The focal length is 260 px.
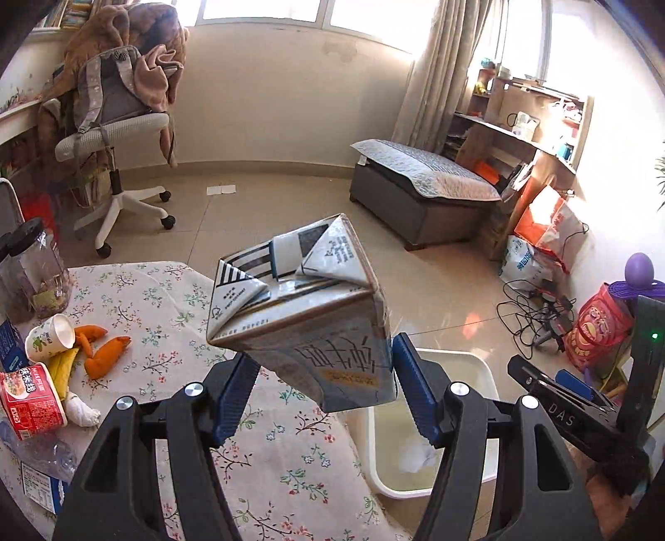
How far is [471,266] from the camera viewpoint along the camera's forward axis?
1101 mm

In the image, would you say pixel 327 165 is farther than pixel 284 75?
Yes

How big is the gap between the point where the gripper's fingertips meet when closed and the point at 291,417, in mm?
170

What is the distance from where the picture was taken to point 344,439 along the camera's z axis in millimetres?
240

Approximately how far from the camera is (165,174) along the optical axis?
4.453ft

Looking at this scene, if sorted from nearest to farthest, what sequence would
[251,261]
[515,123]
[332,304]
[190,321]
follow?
[332,304]
[251,261]
[190,321]
[515,123]

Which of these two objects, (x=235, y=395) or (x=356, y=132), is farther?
(x=356, y=132)

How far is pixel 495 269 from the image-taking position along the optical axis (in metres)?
1.14

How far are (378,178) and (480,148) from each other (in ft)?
2.95

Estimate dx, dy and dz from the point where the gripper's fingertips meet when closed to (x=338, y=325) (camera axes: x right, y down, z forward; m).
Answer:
(0.003, -0.020, -0.056)

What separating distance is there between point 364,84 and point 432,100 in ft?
1.48

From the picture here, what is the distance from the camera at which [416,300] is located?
0.85m

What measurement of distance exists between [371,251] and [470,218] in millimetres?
586

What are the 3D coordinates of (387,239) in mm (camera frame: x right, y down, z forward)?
(272, -167, 1139)

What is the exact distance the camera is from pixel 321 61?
1159 millimetres

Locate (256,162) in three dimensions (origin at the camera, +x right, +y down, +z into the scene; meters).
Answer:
(-0.468, -0.733, 1.508)

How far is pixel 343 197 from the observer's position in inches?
56.55

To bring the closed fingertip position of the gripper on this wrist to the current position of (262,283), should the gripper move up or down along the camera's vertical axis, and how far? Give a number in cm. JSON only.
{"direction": "up", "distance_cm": 3.2}

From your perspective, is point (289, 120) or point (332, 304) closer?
point (332, 304)

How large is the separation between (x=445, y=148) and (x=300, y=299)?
71.30 inches

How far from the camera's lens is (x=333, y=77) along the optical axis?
1.25m

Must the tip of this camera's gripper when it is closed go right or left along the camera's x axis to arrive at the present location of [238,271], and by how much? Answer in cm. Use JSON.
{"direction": "left", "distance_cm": 3.2}

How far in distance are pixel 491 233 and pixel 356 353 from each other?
4.660 ft

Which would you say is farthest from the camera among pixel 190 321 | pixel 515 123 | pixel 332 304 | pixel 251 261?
pixel 515 123

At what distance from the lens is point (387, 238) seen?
45.06 inches

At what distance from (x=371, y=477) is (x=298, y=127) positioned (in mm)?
1705

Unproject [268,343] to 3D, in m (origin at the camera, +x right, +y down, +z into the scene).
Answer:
(-0.019, 0.021, 0.077)
